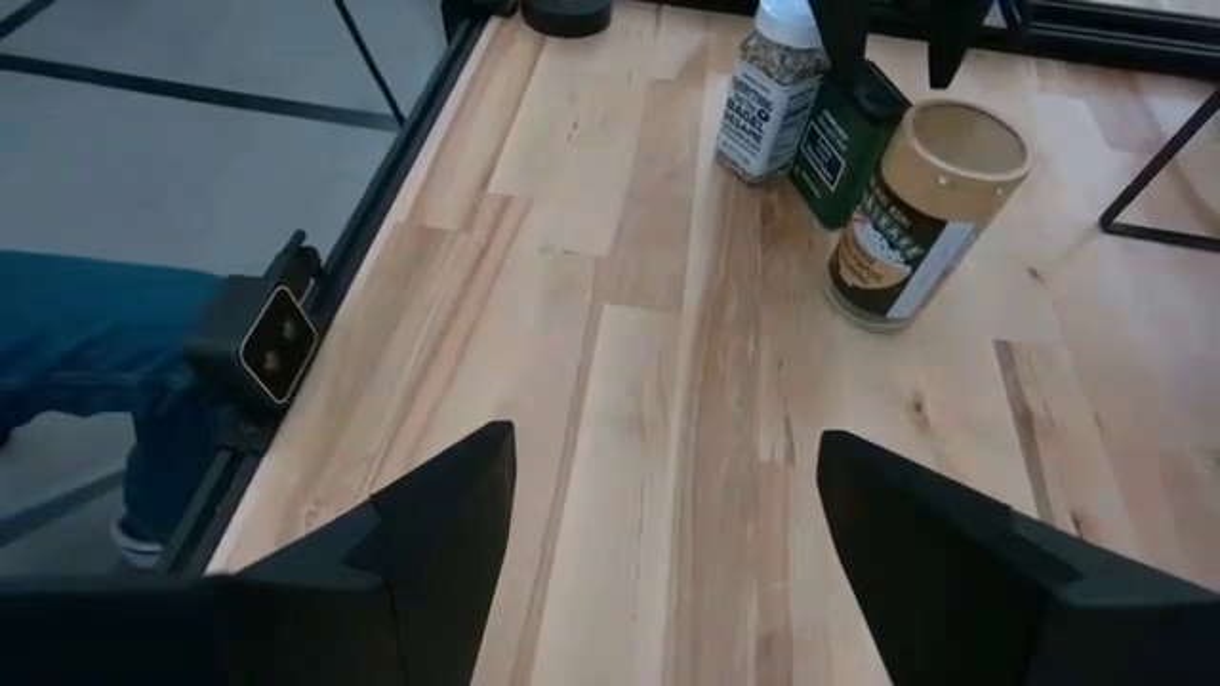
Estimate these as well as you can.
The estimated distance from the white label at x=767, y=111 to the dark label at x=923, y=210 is 12.8 cm.
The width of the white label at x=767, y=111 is 4.9 cm.
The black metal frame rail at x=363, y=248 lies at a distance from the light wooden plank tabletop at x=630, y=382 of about 17.6 cm.
